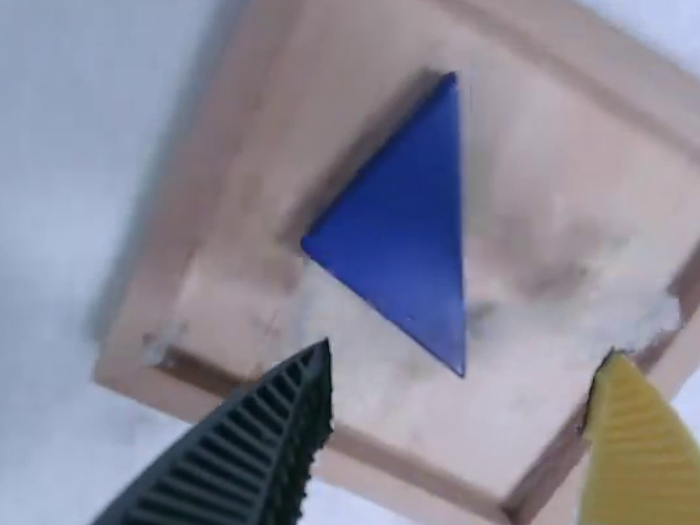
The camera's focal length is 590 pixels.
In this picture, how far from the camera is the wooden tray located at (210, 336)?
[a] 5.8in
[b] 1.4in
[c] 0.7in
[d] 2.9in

[a] 5.8in

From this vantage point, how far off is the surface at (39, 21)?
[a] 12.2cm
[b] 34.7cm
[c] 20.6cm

[a] 12.2cm

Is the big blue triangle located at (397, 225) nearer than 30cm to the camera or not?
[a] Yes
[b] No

[a] Yes

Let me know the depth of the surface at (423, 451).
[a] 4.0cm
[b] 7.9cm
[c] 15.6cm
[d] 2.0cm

[c] 15.6cm

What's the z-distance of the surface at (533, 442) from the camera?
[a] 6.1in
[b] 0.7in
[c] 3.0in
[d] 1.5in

[a] 6.1in

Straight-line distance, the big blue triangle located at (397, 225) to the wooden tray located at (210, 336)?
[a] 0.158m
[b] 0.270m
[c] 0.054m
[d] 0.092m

[c] 0.054m

